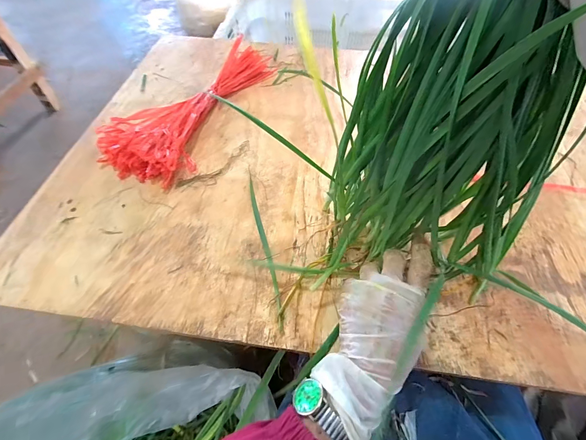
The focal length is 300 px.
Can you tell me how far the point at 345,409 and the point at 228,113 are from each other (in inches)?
17.61

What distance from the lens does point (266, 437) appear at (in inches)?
9.19

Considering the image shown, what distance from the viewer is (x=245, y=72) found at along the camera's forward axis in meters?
0.549

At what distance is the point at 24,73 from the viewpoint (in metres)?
1.135

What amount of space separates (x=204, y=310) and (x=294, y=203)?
0.578 ft

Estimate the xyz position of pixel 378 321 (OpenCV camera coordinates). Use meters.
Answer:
(0.074, 0.087, 0.255)

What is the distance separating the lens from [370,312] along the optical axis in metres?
0.259

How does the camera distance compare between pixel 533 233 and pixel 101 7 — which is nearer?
pixel 533 233

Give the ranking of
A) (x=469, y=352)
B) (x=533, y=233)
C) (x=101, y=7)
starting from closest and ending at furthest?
(x=469, y=352) → (x=533, y=233) → (x=101, y=7)

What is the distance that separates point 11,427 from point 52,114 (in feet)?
4.390

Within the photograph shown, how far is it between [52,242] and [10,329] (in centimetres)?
67.9

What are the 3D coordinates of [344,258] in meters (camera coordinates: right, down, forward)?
(0.063, 0.046, 0.362)

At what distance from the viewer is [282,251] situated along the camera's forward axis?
0.362 m

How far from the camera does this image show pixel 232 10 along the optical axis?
0.862m

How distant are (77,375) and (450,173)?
635 millimetres

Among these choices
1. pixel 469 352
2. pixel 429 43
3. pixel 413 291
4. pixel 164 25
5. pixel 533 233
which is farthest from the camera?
pixel 164 25

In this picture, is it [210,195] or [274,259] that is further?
[210,195]

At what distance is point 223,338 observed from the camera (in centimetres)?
30.8

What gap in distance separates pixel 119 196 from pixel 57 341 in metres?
0.668

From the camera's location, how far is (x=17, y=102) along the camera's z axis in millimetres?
1122

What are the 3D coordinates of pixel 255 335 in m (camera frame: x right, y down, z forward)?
(-0.039, 0.120, 0.309)

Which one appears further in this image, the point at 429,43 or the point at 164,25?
the point at 164,25

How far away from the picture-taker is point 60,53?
1667 millimetres
